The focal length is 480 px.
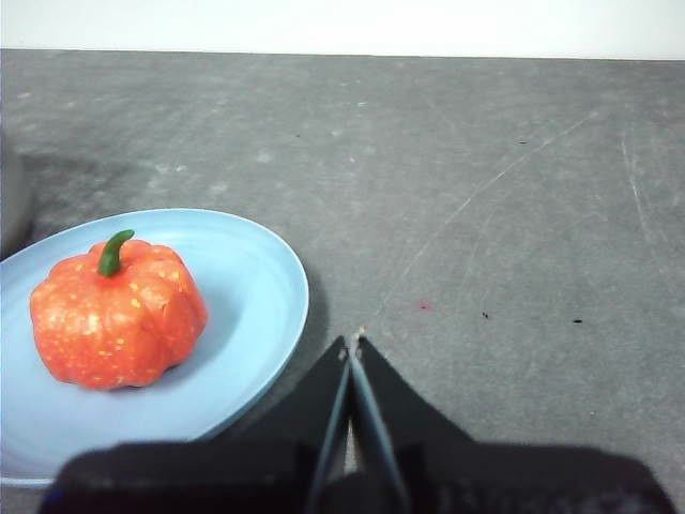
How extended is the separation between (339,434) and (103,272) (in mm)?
179

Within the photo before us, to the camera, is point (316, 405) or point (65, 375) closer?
point (316, 405)

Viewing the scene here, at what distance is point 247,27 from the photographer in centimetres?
70.8

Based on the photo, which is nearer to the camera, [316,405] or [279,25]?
[316,405]

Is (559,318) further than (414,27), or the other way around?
(414,27)

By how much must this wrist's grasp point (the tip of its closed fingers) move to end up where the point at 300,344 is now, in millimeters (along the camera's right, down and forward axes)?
(-29, 25, 141)

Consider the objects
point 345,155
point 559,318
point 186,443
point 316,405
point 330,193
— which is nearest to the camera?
point 186,443

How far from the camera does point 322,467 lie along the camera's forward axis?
0.082m

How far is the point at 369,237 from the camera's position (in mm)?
354

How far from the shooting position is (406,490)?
0.068 m

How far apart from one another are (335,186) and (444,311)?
16.6 cm

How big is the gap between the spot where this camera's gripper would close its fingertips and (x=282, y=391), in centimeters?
12.9

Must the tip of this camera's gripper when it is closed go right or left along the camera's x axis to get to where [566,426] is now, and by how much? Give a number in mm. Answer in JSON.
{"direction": "right", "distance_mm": 103}

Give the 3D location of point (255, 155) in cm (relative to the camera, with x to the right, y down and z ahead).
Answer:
(-9.1, -9.5, 46.0)

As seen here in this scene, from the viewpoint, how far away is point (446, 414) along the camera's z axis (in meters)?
0.238

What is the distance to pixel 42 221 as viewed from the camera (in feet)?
1.233

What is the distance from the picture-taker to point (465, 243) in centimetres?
34.5

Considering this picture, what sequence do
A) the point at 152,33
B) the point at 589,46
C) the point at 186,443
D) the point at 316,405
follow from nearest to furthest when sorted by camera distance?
the point at 186,443, the point at 316,405, the point at 589,46, the point at 152,33

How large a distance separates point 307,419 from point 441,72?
63.2 cm

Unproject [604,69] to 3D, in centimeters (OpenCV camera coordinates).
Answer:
(33.4, -24.6, 64.0)

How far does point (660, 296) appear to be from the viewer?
30.0 cm

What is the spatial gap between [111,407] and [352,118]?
15.11 inches

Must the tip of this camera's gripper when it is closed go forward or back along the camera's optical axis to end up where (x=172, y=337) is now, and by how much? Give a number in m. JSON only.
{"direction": "forward", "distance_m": 0.100}

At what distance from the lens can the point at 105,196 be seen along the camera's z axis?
1.326 ft

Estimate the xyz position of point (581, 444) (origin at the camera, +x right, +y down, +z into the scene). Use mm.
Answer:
(107, 88, 224)

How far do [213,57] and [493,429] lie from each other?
665 mm

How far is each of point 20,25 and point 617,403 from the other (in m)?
0.921
